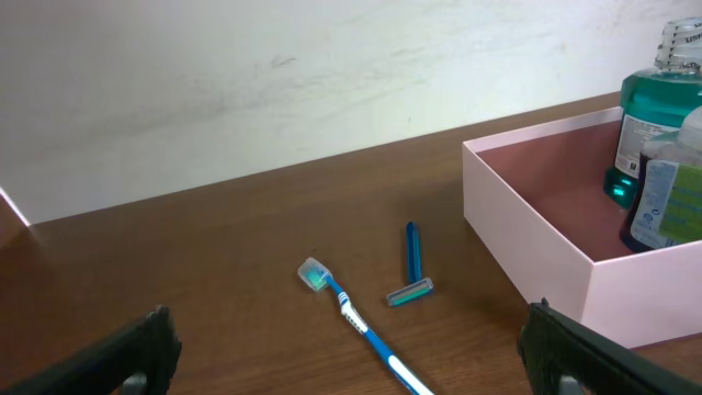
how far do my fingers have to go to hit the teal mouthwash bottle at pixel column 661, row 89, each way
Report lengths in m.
0.257 to the right; 0.025 up; 0.232 forward

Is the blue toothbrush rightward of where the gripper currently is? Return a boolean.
False

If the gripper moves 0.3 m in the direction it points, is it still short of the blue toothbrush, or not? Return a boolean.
False

